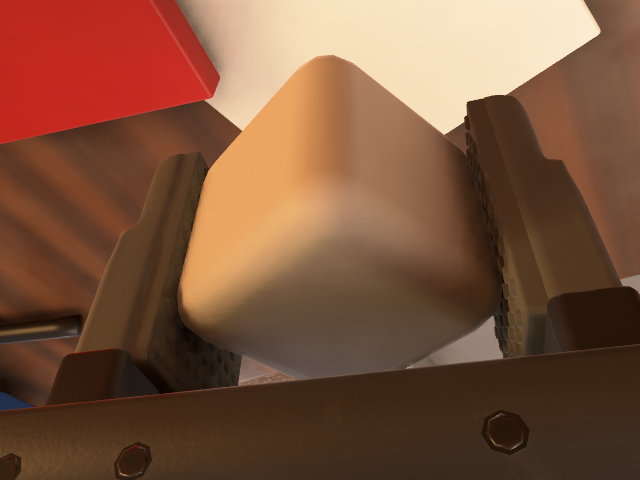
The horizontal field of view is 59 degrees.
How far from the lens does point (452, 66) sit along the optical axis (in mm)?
246

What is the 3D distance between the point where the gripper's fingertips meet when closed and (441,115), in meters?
0.151

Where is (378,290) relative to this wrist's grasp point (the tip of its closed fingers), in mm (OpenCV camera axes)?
(3, 19, -46)

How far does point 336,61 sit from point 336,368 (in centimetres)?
5.5

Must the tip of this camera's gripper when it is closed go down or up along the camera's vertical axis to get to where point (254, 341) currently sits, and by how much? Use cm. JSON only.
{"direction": "down", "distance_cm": 2.9}

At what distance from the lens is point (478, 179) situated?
0.363 ft

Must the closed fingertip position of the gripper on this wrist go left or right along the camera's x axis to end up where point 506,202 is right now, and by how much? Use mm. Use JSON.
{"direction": "right", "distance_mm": 24}

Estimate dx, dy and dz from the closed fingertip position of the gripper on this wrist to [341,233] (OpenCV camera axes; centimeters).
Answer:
(-0.3, 1.0, -5.3)

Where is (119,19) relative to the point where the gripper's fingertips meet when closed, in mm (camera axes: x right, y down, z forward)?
(-83, -73, 84)

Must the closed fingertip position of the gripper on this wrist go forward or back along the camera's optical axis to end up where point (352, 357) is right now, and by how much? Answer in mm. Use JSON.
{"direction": "back", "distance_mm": 32}

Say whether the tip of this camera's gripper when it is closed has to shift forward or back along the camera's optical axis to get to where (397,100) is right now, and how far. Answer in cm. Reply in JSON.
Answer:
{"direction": "back", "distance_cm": 2.6}

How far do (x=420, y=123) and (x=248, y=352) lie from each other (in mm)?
53

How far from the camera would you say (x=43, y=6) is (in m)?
0.215

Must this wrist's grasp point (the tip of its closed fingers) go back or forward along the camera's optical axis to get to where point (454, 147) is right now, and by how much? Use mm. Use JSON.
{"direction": "back", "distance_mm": 20}

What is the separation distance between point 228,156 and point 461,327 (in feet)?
0.178

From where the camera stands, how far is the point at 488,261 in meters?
0.092

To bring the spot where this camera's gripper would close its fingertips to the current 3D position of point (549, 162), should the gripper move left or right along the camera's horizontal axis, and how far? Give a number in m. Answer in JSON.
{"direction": "right", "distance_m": 0.033}

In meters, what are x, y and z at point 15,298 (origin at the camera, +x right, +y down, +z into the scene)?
(-0.220, 0.042, 0.406)

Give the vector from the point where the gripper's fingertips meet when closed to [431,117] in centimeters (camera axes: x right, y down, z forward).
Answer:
(4.7, -4.7, 13.5)

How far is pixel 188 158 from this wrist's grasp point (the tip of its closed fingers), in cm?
3.6
